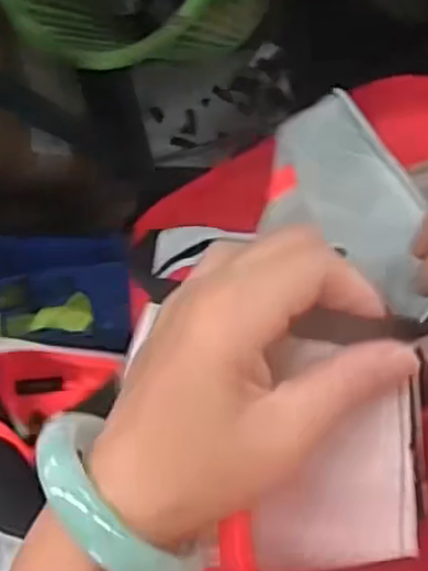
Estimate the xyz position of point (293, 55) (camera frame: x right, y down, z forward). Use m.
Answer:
(0.100, -0.288, 0.912)

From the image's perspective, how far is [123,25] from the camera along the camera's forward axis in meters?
0.944

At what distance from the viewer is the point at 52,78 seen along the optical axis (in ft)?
2.853

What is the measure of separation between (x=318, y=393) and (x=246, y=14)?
0.732 metres

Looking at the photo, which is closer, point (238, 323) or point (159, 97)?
point (238, 323)

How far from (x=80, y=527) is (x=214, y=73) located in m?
0.827

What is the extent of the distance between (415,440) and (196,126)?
79.3 cm

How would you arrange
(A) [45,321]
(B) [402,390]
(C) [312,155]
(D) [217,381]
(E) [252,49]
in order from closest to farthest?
(D) [217,381] < (B) [402,390] < (C) [312,155] < (A) [45,321] < (E) [252,49]

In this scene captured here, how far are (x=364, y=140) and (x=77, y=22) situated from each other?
0.620m

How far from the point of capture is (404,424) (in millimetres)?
271

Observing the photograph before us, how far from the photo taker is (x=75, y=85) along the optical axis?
0.934 meters

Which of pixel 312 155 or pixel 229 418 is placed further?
pixel 312 155

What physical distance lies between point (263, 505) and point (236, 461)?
0.183 ft

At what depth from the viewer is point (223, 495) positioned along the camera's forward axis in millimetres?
243

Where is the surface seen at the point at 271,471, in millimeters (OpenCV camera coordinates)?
(19, 60, 248)

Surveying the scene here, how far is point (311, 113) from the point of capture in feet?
1.203

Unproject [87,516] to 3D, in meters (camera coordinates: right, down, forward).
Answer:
(-0.040, 0.073, 0.245)

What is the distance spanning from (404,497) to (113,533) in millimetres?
106

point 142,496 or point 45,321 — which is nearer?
point 142,496

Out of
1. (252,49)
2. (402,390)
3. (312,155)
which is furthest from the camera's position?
(252,49)

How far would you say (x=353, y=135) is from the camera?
34.5 cm

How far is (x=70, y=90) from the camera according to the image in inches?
36.47

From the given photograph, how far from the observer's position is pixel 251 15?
900 millimetres
